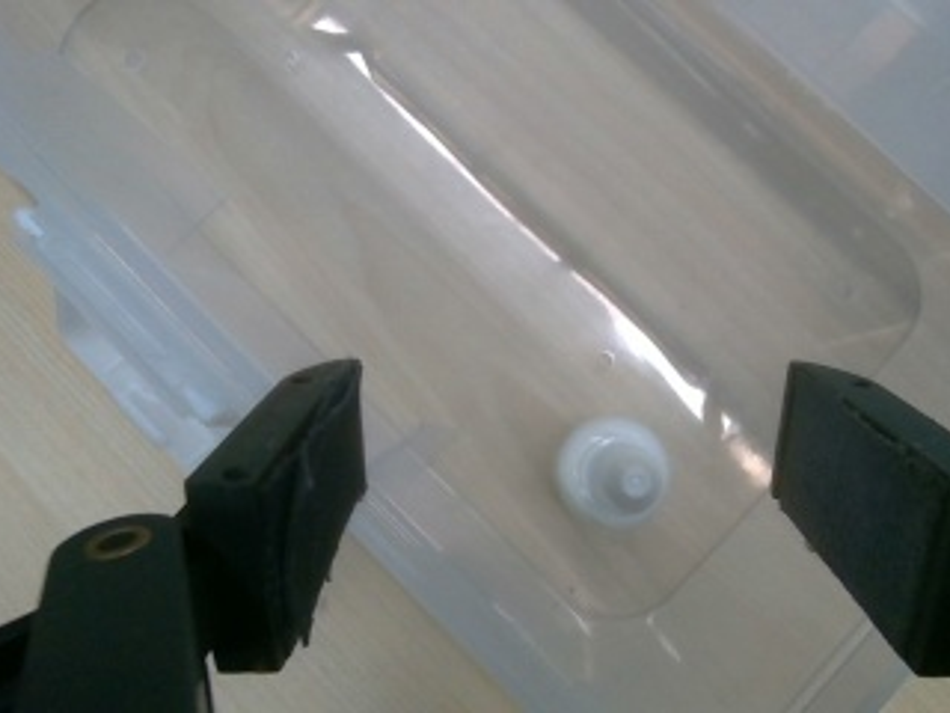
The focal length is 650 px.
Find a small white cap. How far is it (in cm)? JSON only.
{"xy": [613, 476], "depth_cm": 22.9}
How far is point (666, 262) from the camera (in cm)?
23.8
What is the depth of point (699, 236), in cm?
23.9
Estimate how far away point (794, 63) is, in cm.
24.7
